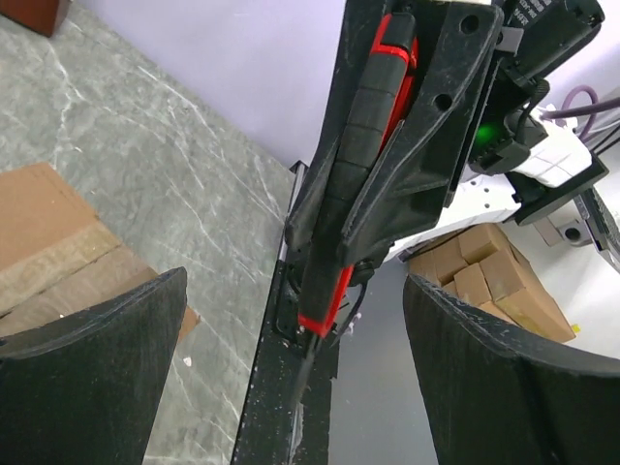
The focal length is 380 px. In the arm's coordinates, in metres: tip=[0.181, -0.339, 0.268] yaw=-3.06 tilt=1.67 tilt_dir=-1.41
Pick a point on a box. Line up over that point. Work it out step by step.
Box: pixel (65, 265)
Going straight down, the gripper lands at: (86, 445)
Error right in the image ≈ -0.075 m
Error up in the image ≈ 0.063 m
Image right, in the arm's axes = (cos(yaw), sin(yaw)) = (cos(-3.06), sin(-3.06)) = (-0.997, -0.082)
Image up, in the arm's axes = (-sin(yaw), cos(yaw)) = (0.082, -0.997)
Move = error right * image right + error up * image up = -0.075 * (-0.997, -0.082) + 0.063 * (0.082, -0.997) = (0.080, -0.057) m
New position = tip + move = (0.181, -0.339) + (0.080, -0.057) = (0.261, -0.396) m
Distance to move = sqrt(0.080^2 + (-0.057)^2) = 0.098 m
Already lined up (within 0.02 m)? 0.098 >= 0.02, so no
